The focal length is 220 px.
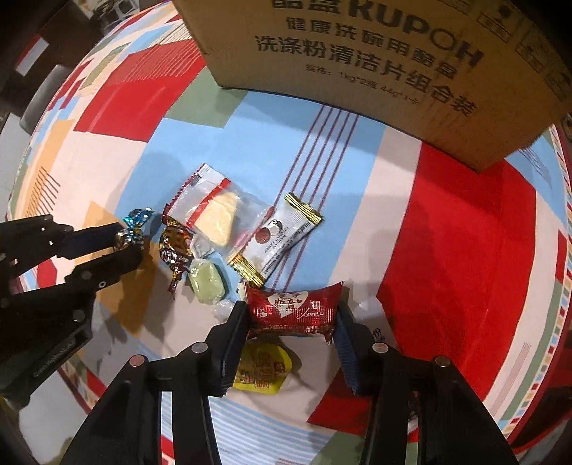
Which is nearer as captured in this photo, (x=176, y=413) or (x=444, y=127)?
(x=176, y=413)

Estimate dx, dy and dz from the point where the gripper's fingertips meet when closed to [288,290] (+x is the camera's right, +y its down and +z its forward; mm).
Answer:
(-2, -10, 0)

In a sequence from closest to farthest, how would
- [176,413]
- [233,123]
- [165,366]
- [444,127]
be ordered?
[176,413]
[165,366]
[444,127]
[233,123]

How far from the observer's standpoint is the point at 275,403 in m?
0.123

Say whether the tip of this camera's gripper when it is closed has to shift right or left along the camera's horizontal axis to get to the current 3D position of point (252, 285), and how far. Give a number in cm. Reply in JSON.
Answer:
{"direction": "left", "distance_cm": 2.2}

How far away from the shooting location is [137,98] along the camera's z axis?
166 mm

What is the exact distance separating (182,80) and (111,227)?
16.4 cm

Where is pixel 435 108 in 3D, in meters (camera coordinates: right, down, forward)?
(0.088, -0.082, 0.091)

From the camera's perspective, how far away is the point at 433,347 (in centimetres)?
11.6

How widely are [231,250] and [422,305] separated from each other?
0.126 meters

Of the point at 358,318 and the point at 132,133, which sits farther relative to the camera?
the point at 132,133

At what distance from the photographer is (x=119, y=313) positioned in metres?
0.141

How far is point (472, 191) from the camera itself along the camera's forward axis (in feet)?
0.402

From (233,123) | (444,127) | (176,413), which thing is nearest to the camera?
(176,413)

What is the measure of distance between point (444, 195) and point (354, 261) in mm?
84

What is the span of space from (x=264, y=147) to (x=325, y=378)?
15.8cm

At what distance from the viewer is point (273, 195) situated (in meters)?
0.137

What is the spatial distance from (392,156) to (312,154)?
0.056 m

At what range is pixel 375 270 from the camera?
4.95 inches

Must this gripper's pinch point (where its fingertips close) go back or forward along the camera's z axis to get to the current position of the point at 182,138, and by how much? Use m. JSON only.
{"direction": "forward", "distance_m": 0.020}

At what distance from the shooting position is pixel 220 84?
14.3 centimetres

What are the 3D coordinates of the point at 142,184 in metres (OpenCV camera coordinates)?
(-0.122, -0.051, 0.149)

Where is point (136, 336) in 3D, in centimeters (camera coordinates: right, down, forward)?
(-12.5, 7.3, 13.7)

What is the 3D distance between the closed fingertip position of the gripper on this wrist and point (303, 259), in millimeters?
30

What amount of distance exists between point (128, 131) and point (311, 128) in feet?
0.613

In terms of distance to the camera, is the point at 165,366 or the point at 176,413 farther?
the point at 165,366

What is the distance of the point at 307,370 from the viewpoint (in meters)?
0.123
